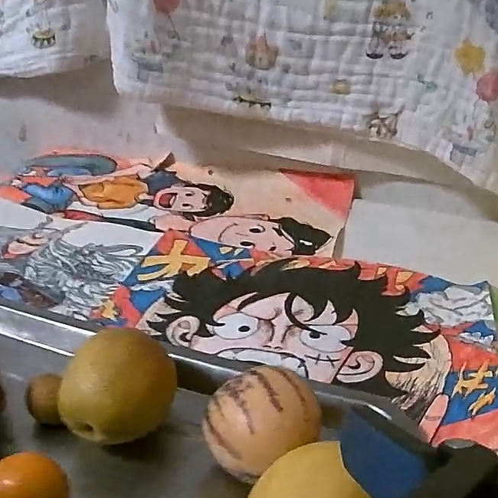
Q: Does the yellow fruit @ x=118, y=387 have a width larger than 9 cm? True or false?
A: False
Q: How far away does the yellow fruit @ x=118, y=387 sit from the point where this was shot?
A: 25.5 cm, roughly.
